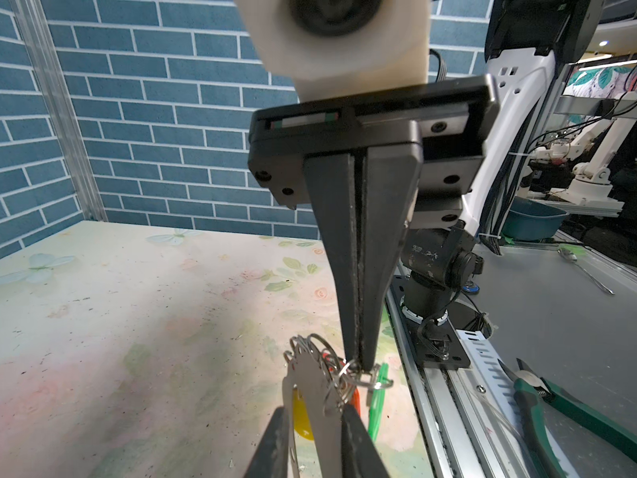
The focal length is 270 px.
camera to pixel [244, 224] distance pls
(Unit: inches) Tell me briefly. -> Relative to the camera, pixel [244, 224] sits at a depth of 28.3 in.
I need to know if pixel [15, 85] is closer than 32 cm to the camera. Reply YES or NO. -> NO
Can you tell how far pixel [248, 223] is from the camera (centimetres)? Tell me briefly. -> Seen from the camera, pixel [248, 223] lies at a depth of 71.7 cm.
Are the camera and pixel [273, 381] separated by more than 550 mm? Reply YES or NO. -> NO
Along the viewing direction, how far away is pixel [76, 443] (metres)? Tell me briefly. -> The distance between the lens and pixel [76, 443] is 0.230 m.
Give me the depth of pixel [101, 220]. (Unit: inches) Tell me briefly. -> From the viewpoint of this photo, pixel [101, 220] is 28.1 in away.
